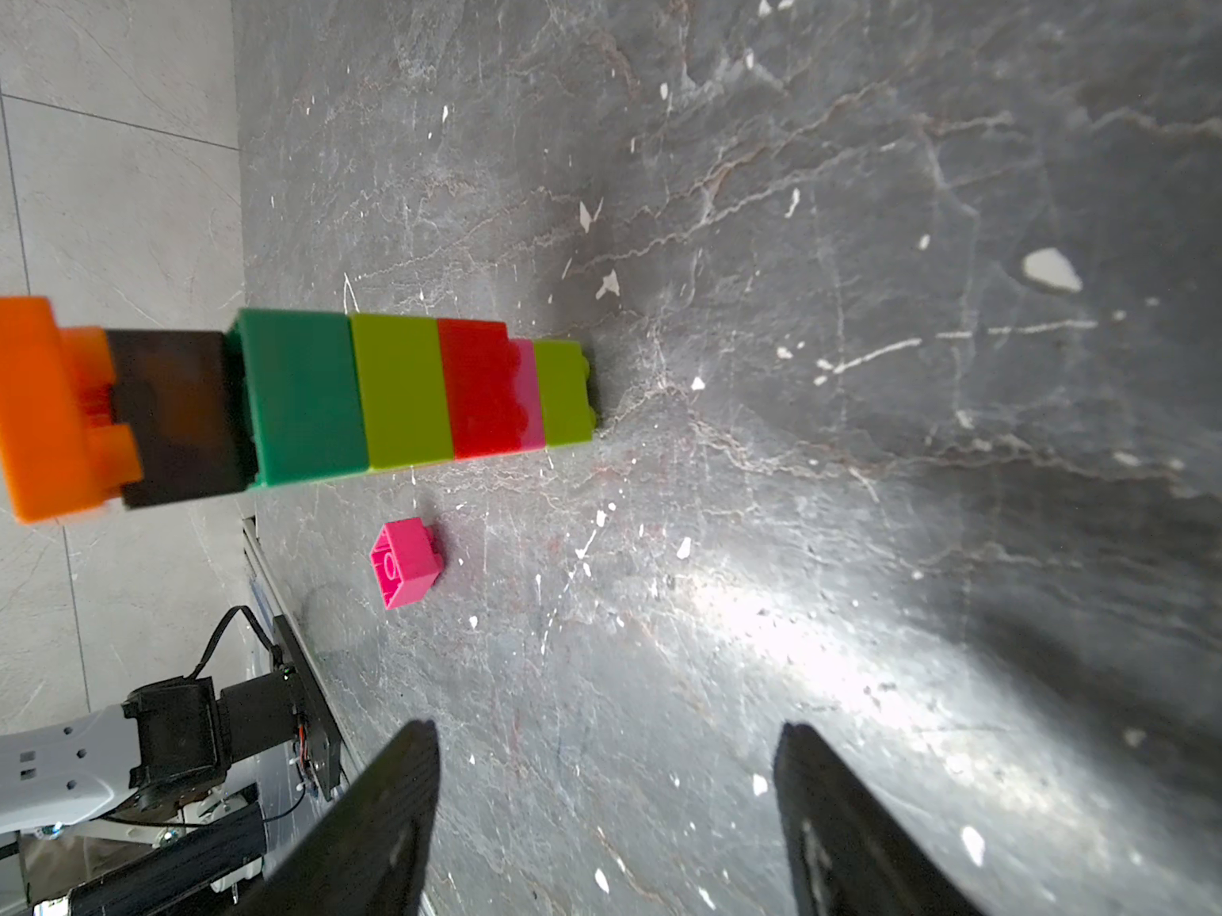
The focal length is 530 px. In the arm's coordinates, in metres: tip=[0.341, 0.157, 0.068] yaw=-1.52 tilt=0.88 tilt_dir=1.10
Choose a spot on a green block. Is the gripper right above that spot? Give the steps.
Green block: pixel (295, 346)
Spot straight below the gripper: (786, 644)
Gap right in the picture: about -0.055 m
Gap up in the picture: about 0.067 m
Picture right, in the arm's axes = (cos(yaw), sin(yaw)) = (cos(-1.52), sin(-1.52)) = (0.051, -0.999)
Picture up, in the arm's axes = (-sin(yaw), cos(yaw)) = (0.999, 0.051)
Move = gap right * picture right + gap up * picture up = -0.055 * (0.051, -0.999) + 0.067 * (0.999, 0.051) = (0.064, 0.058) m
New position = tip + move = (0.341, 0.157) + (0.064, 0.058) = (0.405, 0.215) m
Distance to move = sqrt(0.064^2 + 0.058^2) = 0.086 m
Lined up (within 0.02 m)? 0.086 >= 0.02, so no
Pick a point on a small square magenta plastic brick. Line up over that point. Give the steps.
Small square magenta plastic brick: pixel (406, 561)
Spot straight below the gripper: (786, 644)
Gap right in the picture: about -0.194 m
Gap up in the picture: about -0.017 m, ignoring height (the point only appears above the landing spot because of the viewpoint)
Picture right, in the arm's axes = (cos(yaw), sin(yaw)) = (cos(-1.52), sin(-1.52)) = (0.051, -0.999)
Picture up, in the arm's axes = (-sin(yaw), cos(yaw)) = (0.999, 0.051)
Move = gap right * picture right + gap up * picture up = -0.194 * (0.051, -0.999) + (-0.017) * (0.999, 0.051) = (-0.027, 0.193) m
New position = tip + move = (0.341, 0.157) + (-0.027, 0.193) = (0.314, 0.350) m
Distance to move = sqrt((-0.027)^2 + 0.193^2) = 0.195 m
Lined up already (within 0.02 m)? 0.195 >= 0.02, so no
